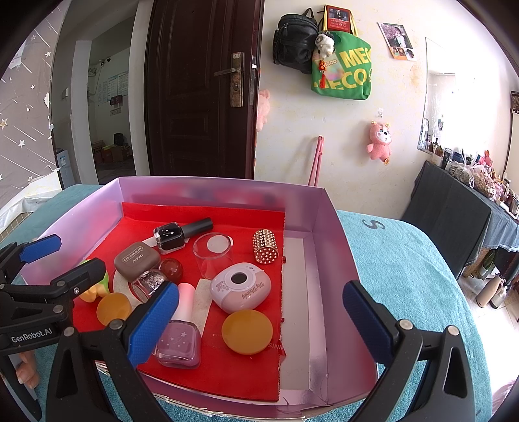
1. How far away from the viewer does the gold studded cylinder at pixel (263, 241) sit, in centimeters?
20.8 cm
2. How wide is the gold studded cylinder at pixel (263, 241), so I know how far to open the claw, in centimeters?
2.4 cm
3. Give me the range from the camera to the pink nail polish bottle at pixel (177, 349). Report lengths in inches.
4.4 in
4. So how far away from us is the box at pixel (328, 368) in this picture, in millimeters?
118 mm
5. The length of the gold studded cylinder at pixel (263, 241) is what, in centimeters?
3.7 cm
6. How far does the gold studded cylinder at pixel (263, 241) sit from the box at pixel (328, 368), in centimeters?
13.9 cm
